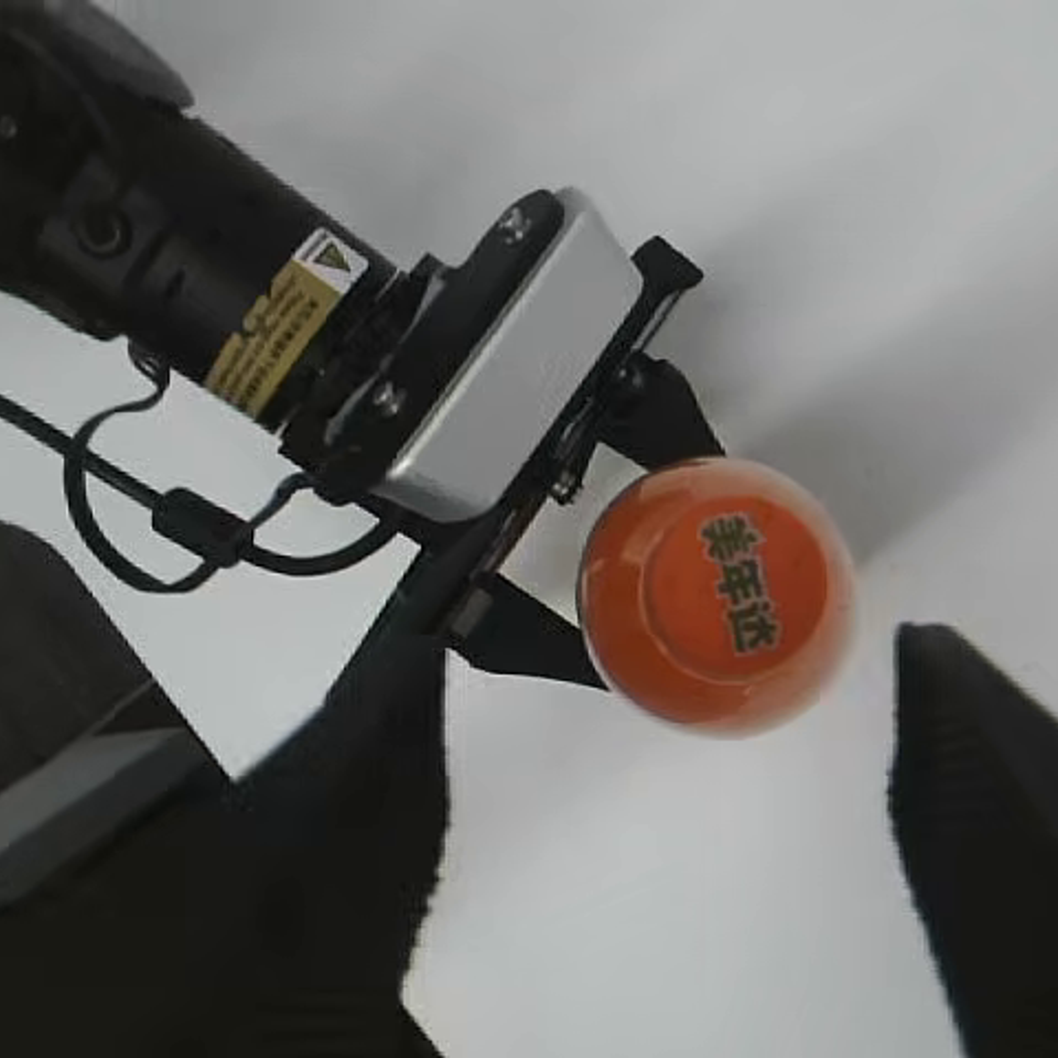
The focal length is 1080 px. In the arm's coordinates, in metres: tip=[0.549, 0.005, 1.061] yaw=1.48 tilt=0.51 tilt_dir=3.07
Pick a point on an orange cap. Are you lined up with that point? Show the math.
Orange cap: pixel (715, 571)
Going straight down, the gripper lands at: (671, 673)
Offset right in the image ≈ 0.008 m
Offset up in the image ≈ 0.016 m
Image right, in the arm's axes = (cos(yaw), sin(yaw)) = (cos(1.48), sin(1.48)) = (0.091, 0.996)
Image up, in the arm's axes = (-sin(yaw), cos(yaw)) = (-0.996, 0.091)
Move = offset right * image right + offset up * image up = 0.008 * (0.091, 0.996) + 0.016 * (-0.996, 0.091) = (-0.015, 0.009) m
New position = tip + move = (0.549, 0.005) + (-0.015, 0.009) = (0.534, 0.014) m
Length of the move = sqrt((-0.015)^2 + 0.009^2) = 0.017 m
Lined up (within 0.02 m)? 0.017 < 0.02, so yes
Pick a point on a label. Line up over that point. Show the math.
Label: pixel (254, 362)
Going straight down, the gripper lands at: (671, 673)
Offset right in the image ≈ -0.102 m
Offset up in the image ≈ 0.069 m
Image right, in the arm's axes = (cos(yaw), sin(yaw)) = (cos(1.48), sin(1.48)) = (0.091, 0.996)
Image up, in the arm's axes = (-sin(yaw), cos(yaw)) = (-0.996, 0.091)
Move = offset right * image right + offset up * image up = -0.102 * (0.091, 0.996) + 0.069 * (-0.996, 0.091) = (-0.078, -0.095) m
New position = tip + move = (0.549, 0.005) + (-0.078, -0.095) = (0.471, -0.090) m
Length of the move = sqrt((-0.078)^2 + (-0.095)^2) = 0.123 m
Already lined up (within 0.02 m)? 0.123 >= 0.02, so no
